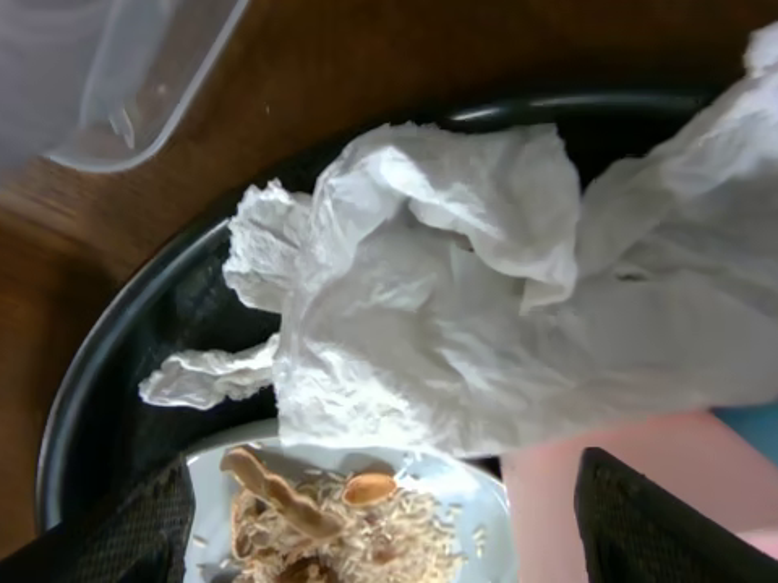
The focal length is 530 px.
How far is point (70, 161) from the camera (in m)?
0.147
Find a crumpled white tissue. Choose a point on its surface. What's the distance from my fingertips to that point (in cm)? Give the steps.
Where the fingertips would meet: pixel (384, 478), depth: about 9.5 cm
Crumpled white tissue: pixel (519, 308), depth: about 12.9 cm
Ahead = object depth - fingertip depth = 12.9 - 9.5 = 3.4 cm
Right of the fingertips: about 3.3 cm
Down from the fingertips: about -3.0 cm
Total distance = sqrt(ahead^2 + right^2 + down^2) = sqrt(3.4^2 + 3.3^2 + (-3.0)^2) = 5.6 cm
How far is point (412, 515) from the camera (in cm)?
19.8
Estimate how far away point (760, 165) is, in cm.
12.6
